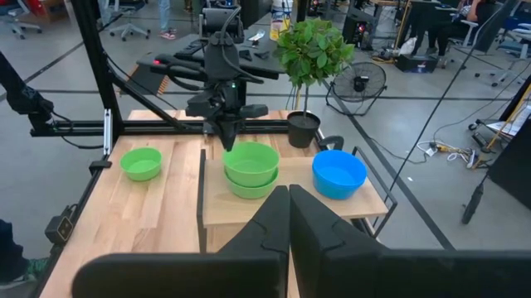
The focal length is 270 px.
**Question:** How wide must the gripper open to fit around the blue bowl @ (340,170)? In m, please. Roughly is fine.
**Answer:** Looks like 0.11 m.

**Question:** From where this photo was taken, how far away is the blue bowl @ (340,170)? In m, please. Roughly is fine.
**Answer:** 0.63 m, roughly.

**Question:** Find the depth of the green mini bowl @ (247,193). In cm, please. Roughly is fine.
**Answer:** Roughly 55 cm from the viewpoint.

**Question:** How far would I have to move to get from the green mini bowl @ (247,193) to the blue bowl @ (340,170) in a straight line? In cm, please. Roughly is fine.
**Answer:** They're about 23 cm apart.

